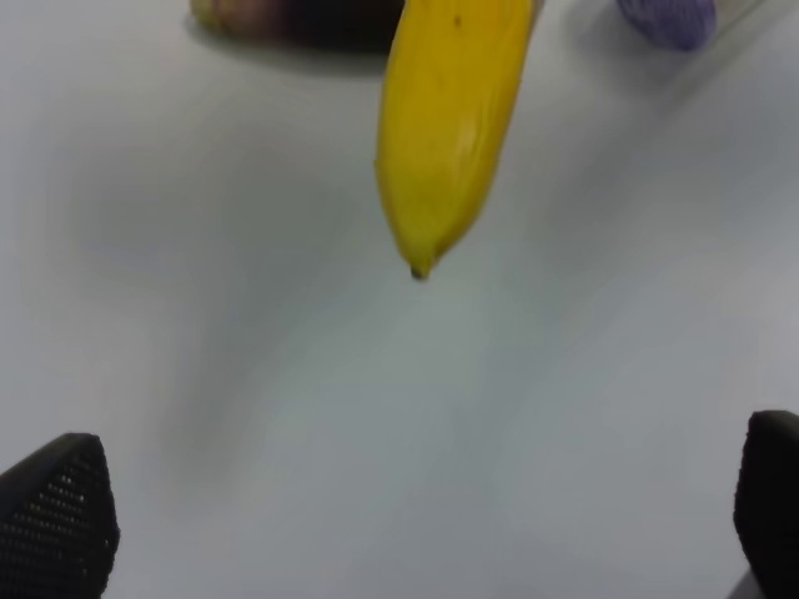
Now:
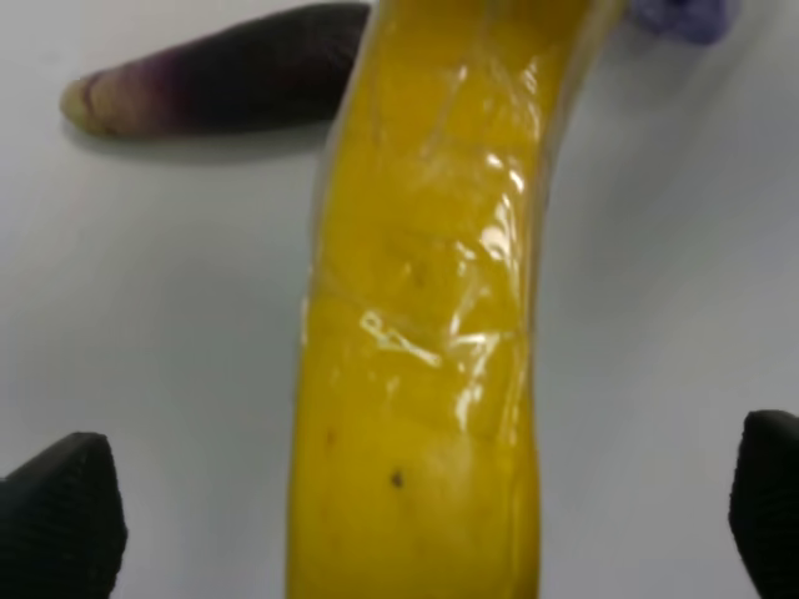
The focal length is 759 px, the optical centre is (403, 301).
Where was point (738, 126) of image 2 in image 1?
[703, 121]
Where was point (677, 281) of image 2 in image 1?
[635, 225]
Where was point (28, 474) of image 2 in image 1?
on the gripper
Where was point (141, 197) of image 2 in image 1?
[235, 84]
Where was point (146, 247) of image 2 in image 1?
[230, 122]
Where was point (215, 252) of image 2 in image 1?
[283, 136]
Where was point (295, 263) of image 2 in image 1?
[344, 157]
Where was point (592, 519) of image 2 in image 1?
[534, 389]
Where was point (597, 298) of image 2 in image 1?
[572, 227]
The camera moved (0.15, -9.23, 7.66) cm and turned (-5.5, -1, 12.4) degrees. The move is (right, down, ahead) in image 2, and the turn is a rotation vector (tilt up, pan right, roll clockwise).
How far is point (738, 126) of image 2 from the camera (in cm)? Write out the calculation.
Same point in image 1: (703, 121)
Lens distortion: small
Without the rotation = (703, 121) rotated by (5.5, 1, -12.4) degrees = (673, -24)
Parallax in y = -24 - 126 = -150 px
Pixels from centre = -24 - 301 = -325 px
Depth = (focal length × move down - pixels from centre × move ahead) / parallax = (759 × (-9.23) - (-325) × 7.66) / (-150) = (-7005.57 - (-2489.5)) / (-150) = -4516.07 / (-150) = 30.1 cm
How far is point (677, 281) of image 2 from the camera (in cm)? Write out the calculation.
Same point in image 1: (635, 225)
Lens distortion: small
Without the rotation = (635, 225) rotated by (5.5, 1, -12.4) degrees = (623, 99)
Parallax in y = 99 - 281 = -182 px
Pixels from centre = 99 - 301 = -202 px
Depth = (focal length × move down - pixels from centre × move ahead) / parallax = (759 × (-9.23) - (-202) × 7.66) / (-182) = (-7005.57 - (-1547.32)) / (-182) = -5458.25 / (-182) = 30.0 cm
